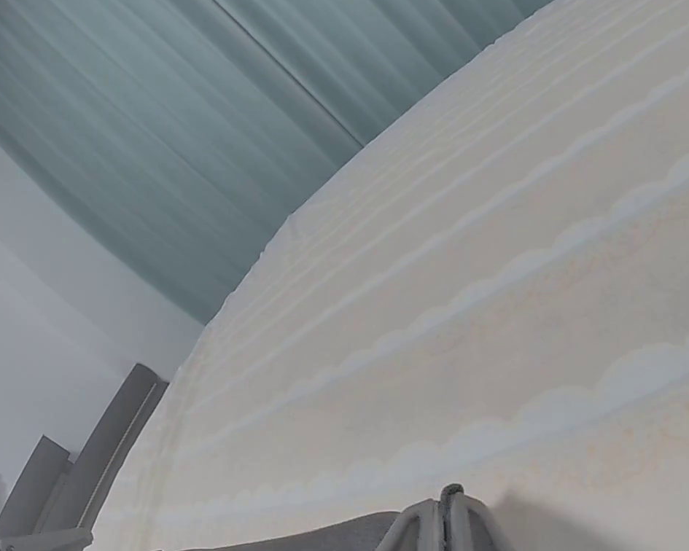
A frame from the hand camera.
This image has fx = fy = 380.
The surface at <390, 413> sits 6.2 inches from the camera.
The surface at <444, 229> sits 9.7 inches from the camera.
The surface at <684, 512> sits 1.9 inches from the camera.
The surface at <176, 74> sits 59.8 inches from the camera.
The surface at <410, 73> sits 51.5 inches from the camera.
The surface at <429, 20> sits 46.3 inches from the camera.
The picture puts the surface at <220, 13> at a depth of 52.4 inches.
